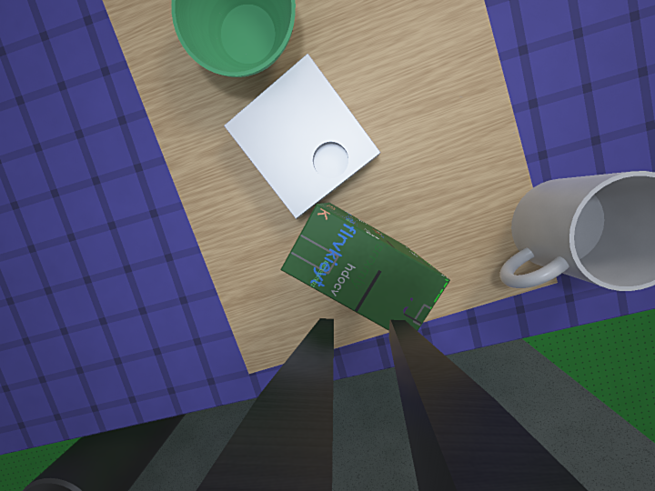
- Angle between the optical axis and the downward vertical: 9°
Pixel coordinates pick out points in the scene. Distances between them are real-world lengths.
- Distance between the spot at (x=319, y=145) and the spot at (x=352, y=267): 14 cm
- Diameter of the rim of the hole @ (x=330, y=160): 3 cm
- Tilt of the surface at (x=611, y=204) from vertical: 0°
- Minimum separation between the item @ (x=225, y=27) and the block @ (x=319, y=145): 1 cm
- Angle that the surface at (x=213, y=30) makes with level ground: 52°
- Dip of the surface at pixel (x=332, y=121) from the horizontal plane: 0°
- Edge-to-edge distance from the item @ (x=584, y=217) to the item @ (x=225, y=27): 23 cm
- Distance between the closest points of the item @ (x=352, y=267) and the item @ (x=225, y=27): 11 cm
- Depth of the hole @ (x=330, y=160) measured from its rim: 1 cm
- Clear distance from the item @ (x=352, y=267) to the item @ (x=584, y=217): 7 cm
